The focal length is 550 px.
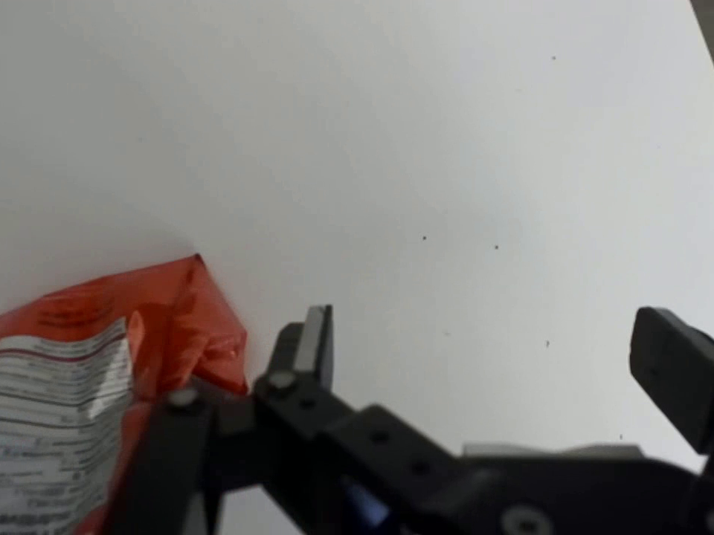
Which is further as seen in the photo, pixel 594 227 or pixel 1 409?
pixel 594 227

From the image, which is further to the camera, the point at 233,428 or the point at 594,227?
the point at 594,227

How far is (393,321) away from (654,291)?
0.124 meters

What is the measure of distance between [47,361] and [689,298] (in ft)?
0.892

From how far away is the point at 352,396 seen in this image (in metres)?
0.259

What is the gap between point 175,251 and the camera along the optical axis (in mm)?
244

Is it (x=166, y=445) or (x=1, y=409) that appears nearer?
(x=166, y=445)

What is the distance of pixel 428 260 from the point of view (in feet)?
0.810

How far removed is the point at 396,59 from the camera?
9.08 inches

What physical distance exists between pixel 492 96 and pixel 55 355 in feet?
0.652

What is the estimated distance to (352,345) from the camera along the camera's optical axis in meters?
0.254

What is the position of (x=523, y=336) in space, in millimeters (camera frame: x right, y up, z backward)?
(79, -33, -255)

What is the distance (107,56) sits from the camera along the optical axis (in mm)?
229

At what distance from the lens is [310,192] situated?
0.241 m

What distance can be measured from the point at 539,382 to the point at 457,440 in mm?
49

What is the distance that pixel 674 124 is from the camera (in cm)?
23.9

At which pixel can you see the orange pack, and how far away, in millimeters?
[67,386], 186 millimeters

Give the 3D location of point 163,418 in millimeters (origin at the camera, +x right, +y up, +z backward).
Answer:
(-36, -28, -104)

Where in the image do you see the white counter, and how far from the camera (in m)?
(421, 134), 0.236 m
